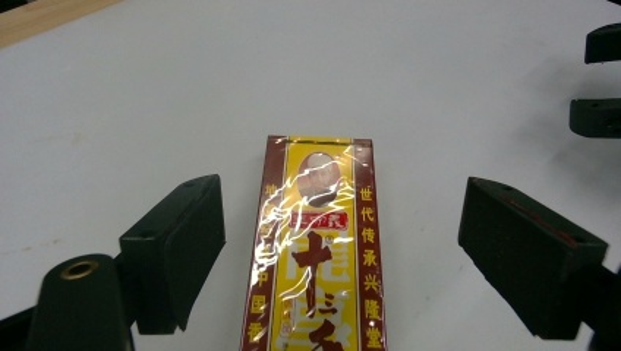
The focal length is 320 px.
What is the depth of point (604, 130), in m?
0.173
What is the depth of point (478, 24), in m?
0.268
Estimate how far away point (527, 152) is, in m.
0.201
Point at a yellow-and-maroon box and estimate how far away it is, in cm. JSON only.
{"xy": [315, 290], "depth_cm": 13.4}
